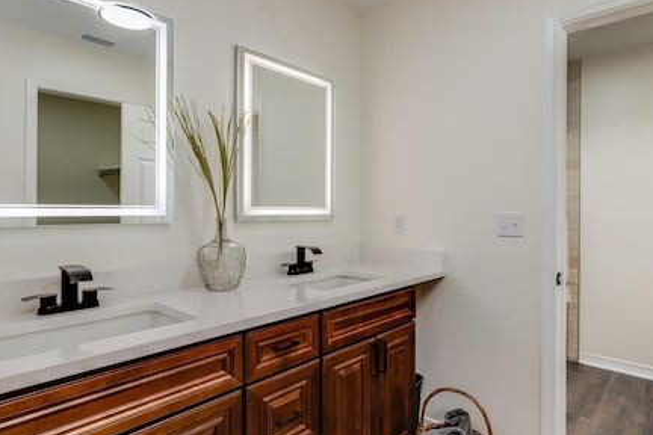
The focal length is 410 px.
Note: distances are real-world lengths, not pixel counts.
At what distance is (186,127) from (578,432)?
2.42 m

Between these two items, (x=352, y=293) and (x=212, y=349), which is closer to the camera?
(x=212, y=349)

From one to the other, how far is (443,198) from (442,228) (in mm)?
159

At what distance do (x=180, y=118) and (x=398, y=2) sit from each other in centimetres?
142

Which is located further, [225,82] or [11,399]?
[225,82]

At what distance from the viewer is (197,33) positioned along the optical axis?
1.77 meters

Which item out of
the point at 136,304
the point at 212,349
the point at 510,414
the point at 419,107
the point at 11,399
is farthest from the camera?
the point at 419,107

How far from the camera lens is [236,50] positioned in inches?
74.0

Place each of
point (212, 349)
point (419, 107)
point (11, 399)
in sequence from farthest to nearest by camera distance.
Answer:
1. point (419, 107)
2. point (212, 349)
3. point (11, 399)

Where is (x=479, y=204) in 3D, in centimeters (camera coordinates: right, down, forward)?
(76, -6, 190)

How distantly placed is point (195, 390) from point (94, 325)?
45cm

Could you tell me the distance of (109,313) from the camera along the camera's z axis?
1.42 metres

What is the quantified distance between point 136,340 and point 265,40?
1.49 m

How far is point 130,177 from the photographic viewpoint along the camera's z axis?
1617 mm

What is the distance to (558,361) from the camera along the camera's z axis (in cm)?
167

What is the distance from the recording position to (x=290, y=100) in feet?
6.96

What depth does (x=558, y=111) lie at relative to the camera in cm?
165

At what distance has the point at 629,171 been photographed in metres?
2.62

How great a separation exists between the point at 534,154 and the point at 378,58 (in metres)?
1.14

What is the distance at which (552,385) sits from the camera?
165 centimetres

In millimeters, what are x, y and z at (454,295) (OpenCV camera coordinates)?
(663, 398, 2009)

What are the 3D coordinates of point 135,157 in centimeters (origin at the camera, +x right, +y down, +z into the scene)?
(-69, -23, 162)

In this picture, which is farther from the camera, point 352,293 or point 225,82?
point 225,82
